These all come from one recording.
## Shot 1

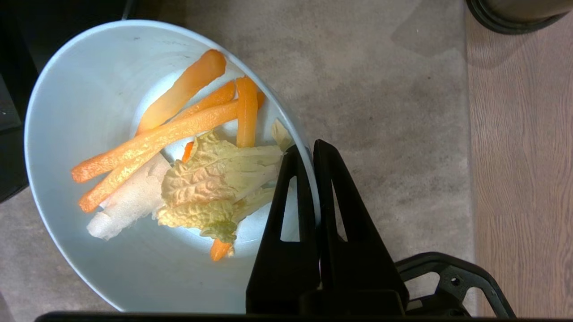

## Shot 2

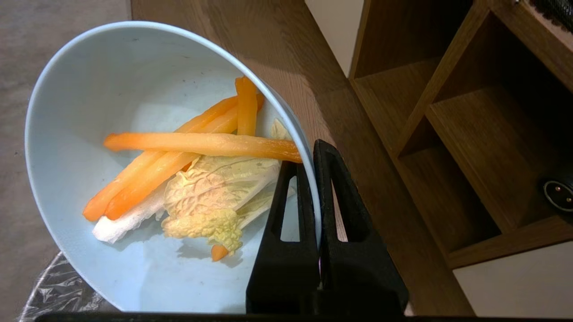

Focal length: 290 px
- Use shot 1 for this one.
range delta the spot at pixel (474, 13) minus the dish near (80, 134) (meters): 0.503
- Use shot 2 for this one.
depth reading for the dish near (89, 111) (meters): 0.122
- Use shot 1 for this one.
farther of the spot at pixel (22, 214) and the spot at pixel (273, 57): spot at pixel (22, 214)
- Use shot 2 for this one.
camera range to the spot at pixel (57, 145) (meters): 0.117
